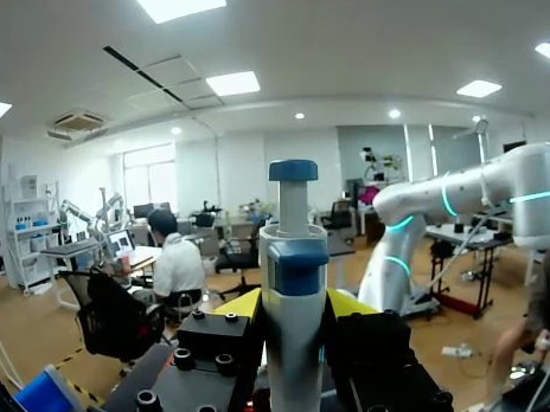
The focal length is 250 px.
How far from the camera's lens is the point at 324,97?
3.578m

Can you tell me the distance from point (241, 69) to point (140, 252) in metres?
2.241

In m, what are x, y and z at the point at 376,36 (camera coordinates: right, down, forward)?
(0.946, -1.629, 1.862)

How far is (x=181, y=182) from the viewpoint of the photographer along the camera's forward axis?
5098 millimetres

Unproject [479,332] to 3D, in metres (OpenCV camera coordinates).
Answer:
(1.642, 1.069, 1.352)

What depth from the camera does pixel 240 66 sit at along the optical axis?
249.0cm

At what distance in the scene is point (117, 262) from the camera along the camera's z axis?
1.707 metres

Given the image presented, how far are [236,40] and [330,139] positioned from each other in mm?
3476

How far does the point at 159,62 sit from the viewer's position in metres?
2.063

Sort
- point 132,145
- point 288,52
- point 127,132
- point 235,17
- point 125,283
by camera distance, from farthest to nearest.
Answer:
point 132,145
point 127,132
point 125,283
point 288,52
point 235,17

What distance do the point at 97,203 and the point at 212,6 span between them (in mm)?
5195

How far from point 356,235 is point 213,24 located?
4399 mm

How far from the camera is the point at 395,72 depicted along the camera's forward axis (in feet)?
8.778

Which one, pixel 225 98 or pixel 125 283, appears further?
pixel 225 98

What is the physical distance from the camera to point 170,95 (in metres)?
2.968

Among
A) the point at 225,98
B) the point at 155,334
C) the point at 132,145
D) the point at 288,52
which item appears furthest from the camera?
the point at 132,145

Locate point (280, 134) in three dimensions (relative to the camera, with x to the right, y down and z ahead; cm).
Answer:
(10.3, -149.3, 510.9)

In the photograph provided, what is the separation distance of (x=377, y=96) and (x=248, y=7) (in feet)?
9.161

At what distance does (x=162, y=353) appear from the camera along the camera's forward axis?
2.227ft

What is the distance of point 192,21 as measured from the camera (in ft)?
5.072

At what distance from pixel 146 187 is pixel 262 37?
4.489m

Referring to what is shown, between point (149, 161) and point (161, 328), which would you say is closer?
point (161, 328)

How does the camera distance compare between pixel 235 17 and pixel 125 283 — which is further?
pixel 125 283
